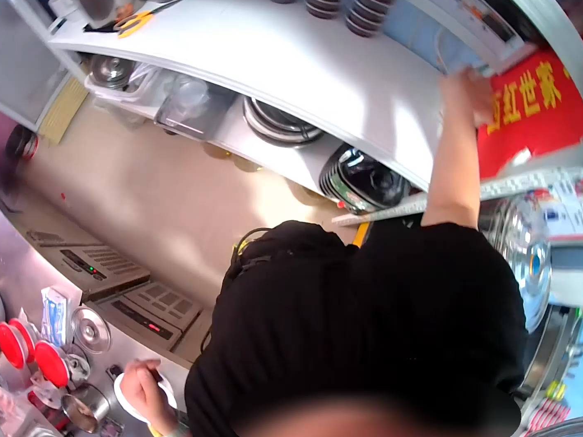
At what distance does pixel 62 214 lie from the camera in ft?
3.79

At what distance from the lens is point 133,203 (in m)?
1.36

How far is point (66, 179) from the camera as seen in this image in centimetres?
119.6

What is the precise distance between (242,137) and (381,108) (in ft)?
1.88

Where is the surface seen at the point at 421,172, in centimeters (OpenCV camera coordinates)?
(30.7, -10.8, 53.4)

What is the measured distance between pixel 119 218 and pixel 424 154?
5.164 ft

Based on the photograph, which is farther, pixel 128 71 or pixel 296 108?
pixel 128 71

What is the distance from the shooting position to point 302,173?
1.01 meters

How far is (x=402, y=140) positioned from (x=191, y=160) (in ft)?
4.31

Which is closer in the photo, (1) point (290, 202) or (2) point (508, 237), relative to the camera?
(2) point (508, 237)

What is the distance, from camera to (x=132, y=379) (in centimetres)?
23.5

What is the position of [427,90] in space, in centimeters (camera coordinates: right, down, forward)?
(37.7, -35.0, 55.5)

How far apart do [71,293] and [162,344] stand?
32.7 centimetres

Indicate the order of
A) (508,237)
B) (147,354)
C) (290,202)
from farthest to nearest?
(290,202) → (147,354) → (508,237)

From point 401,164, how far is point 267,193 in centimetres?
94.6

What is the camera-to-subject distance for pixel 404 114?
1.772ft

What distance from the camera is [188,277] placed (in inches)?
50.36

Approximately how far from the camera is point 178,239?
1.41 meters

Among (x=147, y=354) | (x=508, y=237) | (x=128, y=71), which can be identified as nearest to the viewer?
(x=508, y=237)

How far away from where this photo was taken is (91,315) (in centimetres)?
53.1

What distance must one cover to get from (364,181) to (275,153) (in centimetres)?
41.1

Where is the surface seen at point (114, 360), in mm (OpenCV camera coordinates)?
(-515, 417, 520)
